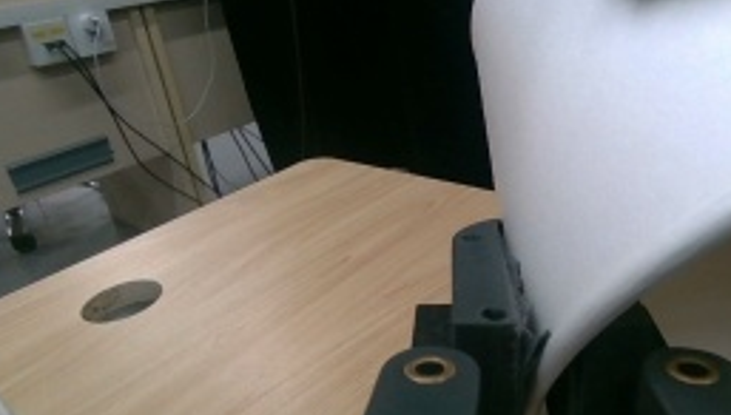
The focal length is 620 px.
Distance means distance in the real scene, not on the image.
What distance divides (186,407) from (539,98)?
0.915 feet

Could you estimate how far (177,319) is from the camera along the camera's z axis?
0.40 meters

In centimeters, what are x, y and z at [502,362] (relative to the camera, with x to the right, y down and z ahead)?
(1.7, 2.0, 7.6)

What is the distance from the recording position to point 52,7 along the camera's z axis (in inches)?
54.97

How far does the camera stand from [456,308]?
81mm

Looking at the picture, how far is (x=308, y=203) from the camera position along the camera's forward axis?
0.53m

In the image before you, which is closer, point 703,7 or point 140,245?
point 703,7

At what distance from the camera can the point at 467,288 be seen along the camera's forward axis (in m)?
0.09

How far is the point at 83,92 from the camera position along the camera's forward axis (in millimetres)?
1491

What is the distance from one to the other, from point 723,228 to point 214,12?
170.1 centimetres

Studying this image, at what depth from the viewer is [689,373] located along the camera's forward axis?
6.8 centimetres

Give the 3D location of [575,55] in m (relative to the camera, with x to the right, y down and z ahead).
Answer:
(0.031, -0.022, 0.088)

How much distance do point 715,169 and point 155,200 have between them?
6.269ft

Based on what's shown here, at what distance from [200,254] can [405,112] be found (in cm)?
107.7

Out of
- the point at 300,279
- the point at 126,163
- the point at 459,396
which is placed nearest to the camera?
the point at 459,396

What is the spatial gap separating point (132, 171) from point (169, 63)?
0.41 m

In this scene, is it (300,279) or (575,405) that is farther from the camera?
(300,279)

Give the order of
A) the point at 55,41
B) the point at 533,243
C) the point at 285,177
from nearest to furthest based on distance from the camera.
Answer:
the point at 533,243 < the point at 285,177 < the point at 55,41

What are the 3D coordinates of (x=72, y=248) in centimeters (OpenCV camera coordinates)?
(-85.4, 12.7, 196.7)

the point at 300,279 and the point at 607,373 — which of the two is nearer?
the point at 607,373

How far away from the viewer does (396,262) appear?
1.374 feet

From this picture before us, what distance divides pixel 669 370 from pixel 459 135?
53.61 inches

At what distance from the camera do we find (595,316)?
0.07 metres
